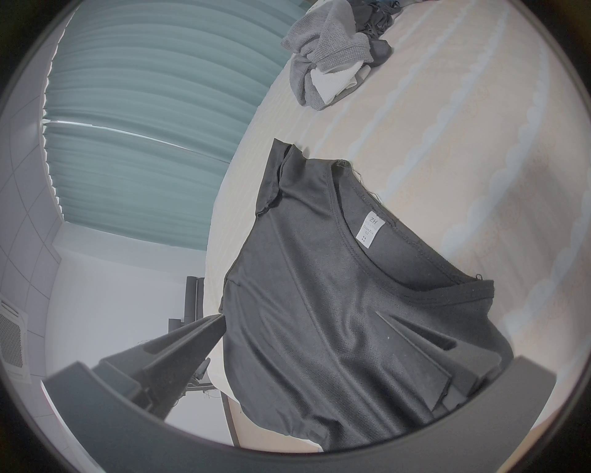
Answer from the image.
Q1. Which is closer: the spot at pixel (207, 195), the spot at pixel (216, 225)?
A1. the spot at pixel (216, 225)

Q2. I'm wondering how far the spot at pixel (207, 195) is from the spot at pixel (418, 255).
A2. about 1.968 m

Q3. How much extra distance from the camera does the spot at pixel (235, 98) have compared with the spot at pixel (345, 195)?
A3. about 0.815 m

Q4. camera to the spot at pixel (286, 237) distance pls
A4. about 0.251 m

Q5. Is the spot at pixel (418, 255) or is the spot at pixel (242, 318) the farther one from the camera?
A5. the spot at pixel (242, 318)

